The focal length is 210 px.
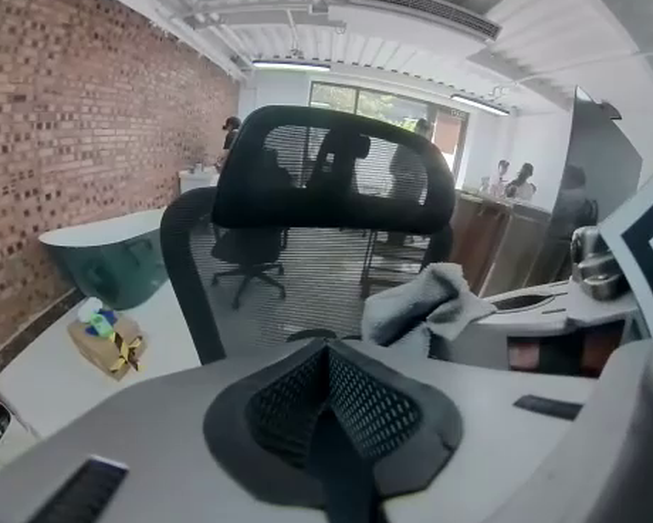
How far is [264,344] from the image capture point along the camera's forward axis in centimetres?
36.3

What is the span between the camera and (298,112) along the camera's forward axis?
0.22 meters

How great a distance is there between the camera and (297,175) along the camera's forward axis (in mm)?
252

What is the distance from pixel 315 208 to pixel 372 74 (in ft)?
12.86

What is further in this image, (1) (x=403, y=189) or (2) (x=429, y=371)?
(1) (x=403, y=189)

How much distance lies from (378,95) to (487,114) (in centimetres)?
219.3

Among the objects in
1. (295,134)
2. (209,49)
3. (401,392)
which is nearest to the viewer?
(401,392)

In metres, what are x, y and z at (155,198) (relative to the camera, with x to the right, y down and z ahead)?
(-1.850, -0.617, 1.876)

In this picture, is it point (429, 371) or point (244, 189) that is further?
point (244, 189)

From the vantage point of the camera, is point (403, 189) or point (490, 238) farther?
point (490, 238)

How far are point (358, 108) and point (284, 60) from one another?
4.883 feet

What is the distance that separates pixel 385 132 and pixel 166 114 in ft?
8.62

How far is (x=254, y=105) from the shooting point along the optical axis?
2.96m

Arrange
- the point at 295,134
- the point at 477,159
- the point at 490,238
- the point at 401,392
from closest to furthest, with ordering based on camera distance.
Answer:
the point at 401,392, the point at 295,134, the point at 490,238, the point at 477,159

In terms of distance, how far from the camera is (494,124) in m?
2.93

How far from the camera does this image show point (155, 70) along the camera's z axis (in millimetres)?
1221

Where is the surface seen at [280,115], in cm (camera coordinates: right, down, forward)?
(-5.7, -17.3, 21.7)

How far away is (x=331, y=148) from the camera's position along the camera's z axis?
246 millimetres

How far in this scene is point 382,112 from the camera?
3142 mm

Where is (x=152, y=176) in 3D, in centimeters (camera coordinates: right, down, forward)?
(-182.0, -81.2, 174.6)

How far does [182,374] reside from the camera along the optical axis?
0.07m

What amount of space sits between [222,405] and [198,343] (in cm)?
34.9

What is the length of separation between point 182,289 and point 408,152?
390mm
